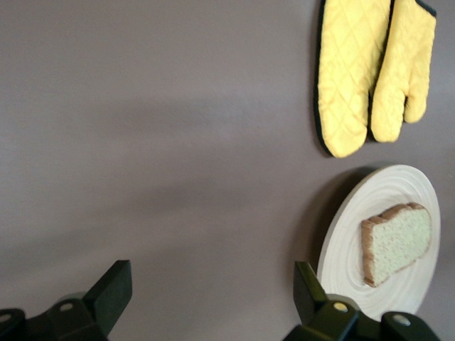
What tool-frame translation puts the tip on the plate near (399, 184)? right: 0.283m, up: 0.021m and forward: 0.279m
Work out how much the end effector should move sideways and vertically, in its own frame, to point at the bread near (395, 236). right: 0.277m and down: 0.063m
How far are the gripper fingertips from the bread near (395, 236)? 0.393m
